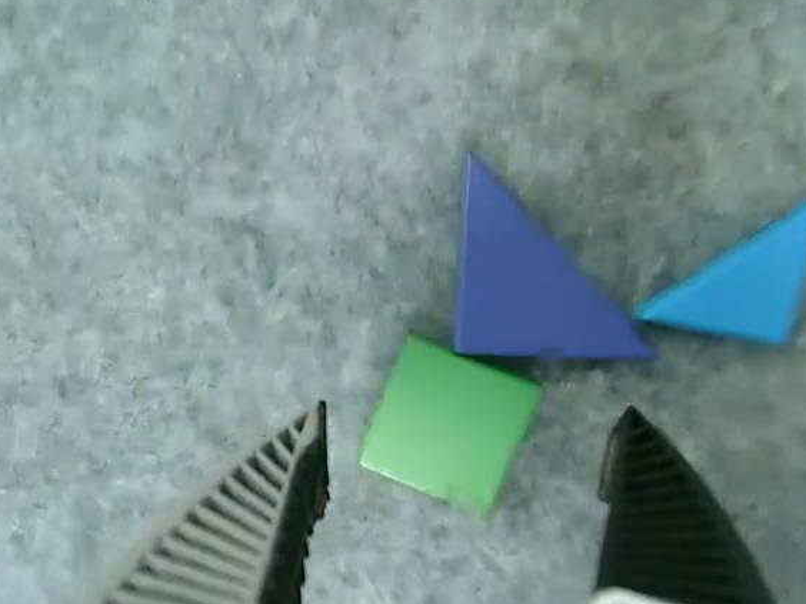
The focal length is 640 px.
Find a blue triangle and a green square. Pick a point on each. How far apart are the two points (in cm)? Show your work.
Blue triangle: at (746, 284), depth ≈ 14.9 cm
Green square: at (450, 421), depth ≈ 15.7 cm
Gap across the image ≈ 7.5 cm
Depth gap = 15.7 - 14.9 = 0.8 cm
Total distance = √(gap across the image² + depth gap²) = √(7.5² + 0.8²) = 7.5 cm
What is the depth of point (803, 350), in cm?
15.9
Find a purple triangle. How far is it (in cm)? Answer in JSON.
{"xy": [525, 284], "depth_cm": 15.3}
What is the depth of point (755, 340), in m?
0.16
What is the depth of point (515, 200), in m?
0.15
